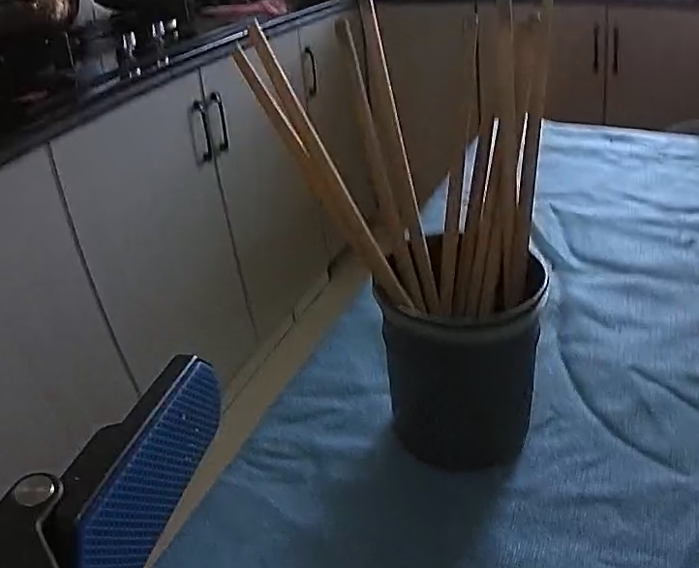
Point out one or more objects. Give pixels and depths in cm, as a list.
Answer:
- blue tablecloth (672, 275): 40.4 cm
- kitchen counter (24, 120): 81.1 cm
- dark round cup (462, 372): 25.8 cm

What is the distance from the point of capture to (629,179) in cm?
54.5

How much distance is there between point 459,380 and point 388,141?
12.5 cm

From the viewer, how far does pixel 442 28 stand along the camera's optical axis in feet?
5.128

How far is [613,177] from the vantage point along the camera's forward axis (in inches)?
21.83

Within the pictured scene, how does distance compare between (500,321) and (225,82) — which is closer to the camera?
(500,321)

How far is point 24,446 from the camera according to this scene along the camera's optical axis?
2.764ft

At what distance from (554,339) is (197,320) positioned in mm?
978

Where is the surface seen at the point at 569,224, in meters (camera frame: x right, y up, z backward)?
(0.190, 0.049, -0.488)

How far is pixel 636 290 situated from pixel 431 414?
212 millimetres

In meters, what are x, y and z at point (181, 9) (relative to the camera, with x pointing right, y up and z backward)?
(-0.421, 0.618, -1.256)

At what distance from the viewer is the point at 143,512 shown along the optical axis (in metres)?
0.090

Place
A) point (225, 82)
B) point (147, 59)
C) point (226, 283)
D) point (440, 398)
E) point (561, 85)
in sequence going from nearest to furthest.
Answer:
point (440, 398)
point (147, 59)
point (225, 82)
point (226, 283)
point (561, 85)

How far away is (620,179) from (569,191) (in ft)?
0.206

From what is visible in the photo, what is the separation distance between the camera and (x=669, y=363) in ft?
1.086

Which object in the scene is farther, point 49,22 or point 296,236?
point 296,236

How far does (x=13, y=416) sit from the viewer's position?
81.8 centimetres

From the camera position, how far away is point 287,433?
333 mm
